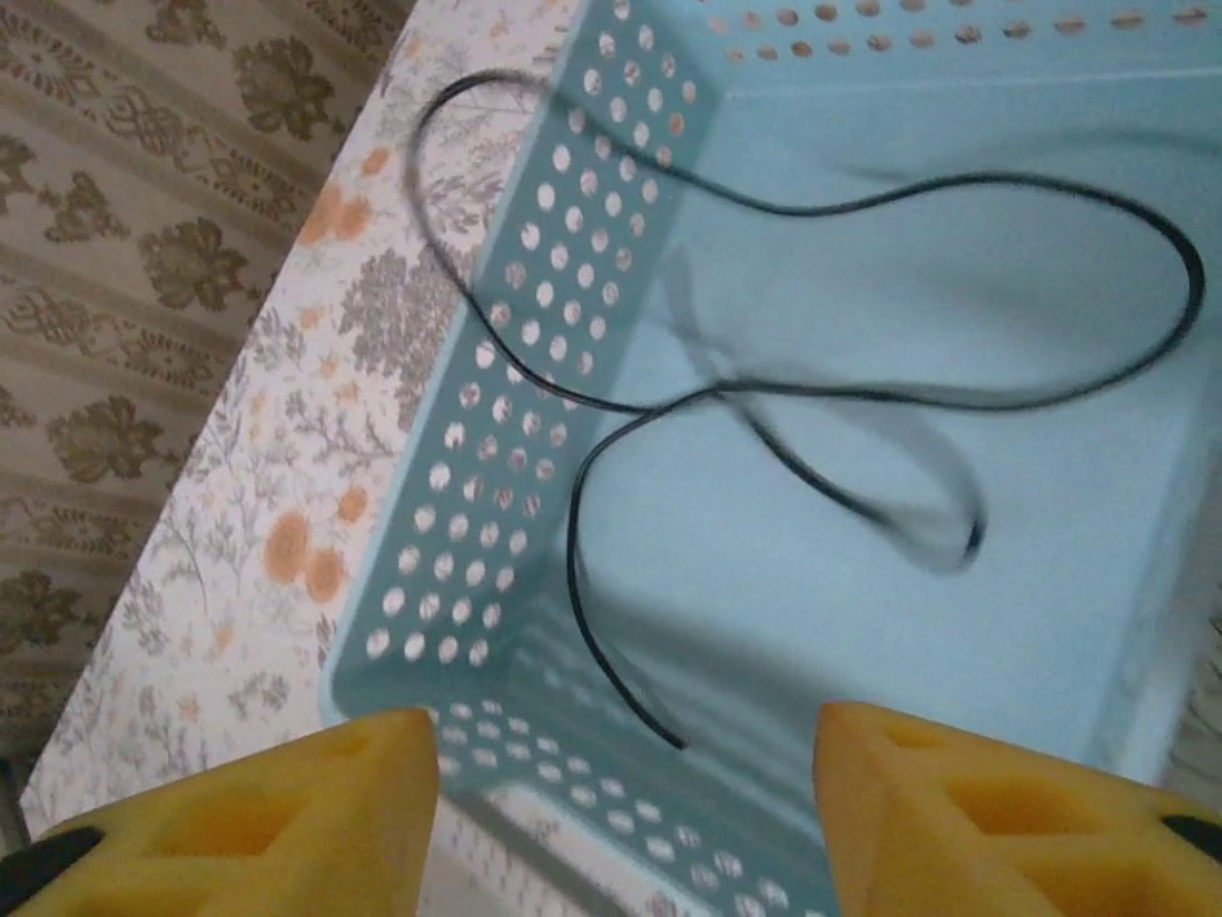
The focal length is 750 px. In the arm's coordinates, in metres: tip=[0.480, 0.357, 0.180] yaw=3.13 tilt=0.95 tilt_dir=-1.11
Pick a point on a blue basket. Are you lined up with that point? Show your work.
Blue basket: pixel (749, 602)
Going straight down, the gripper lands at: (908, 737)
Error right in the picture ≈ -0.047 m
Error up in the picture ≈ 0.044 m
Picture right, in the arm's axes = (cos(yaw), sin(yaw)) = (cos(3.13), sin(3.13)) = (-1.000, 0.012)
Picture up, in the arm's axes = (-sin(yaw), cos(yaw)) = (-0.012, -1.000)
Move = error right × picture right + error up × picture up = -0.047 × (-1.000, 0.012) + 0.044 × (-0.012, -1.000) = (0.046, -0.045) m
Goal = tip + move = (0.480, 0.357) + (0.046, -0.045) = (0.526, 0.312) m
Length of the move = √(0.046² + (-0.045)²) = 0.064 m
Lined up (within 0.02 m)? 0.064 ≥ 0.02, so no
